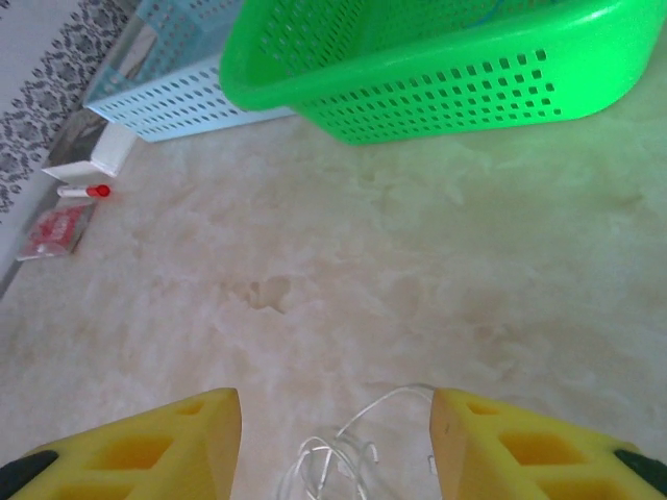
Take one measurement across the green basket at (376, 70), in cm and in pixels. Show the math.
Actual size ≈ 23.2 cm
Edge pixels: (221, 71), (642, 71)
Size in pixels = 642 - 221 = 421 px
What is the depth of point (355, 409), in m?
0.222
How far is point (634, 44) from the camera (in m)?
0.169
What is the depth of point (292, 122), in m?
0.369
